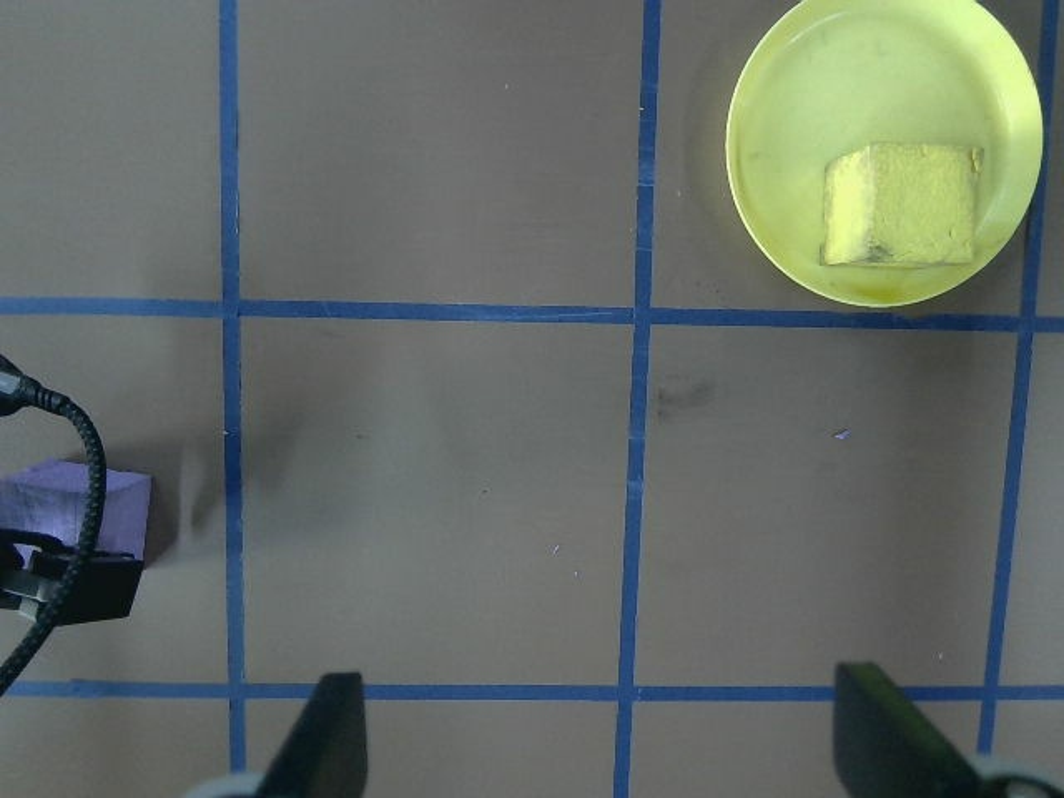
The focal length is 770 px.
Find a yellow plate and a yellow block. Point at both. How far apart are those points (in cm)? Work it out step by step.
Yellow plate: at (782, 132), depth ≈ 45.0 cm
Yellow block: at (903, 203), depth ≈ 40.7 cm
Difference across the image ≈ 7.3 cm
Depth difference = 45.0 - 40.7 = 4.3 cm
Distance = √(difference across the image² + depth difference²) = √(7.3² + 4.3²) = 8.5 cm
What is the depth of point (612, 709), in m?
0.491
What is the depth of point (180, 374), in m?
0.457
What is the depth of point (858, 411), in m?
0.474
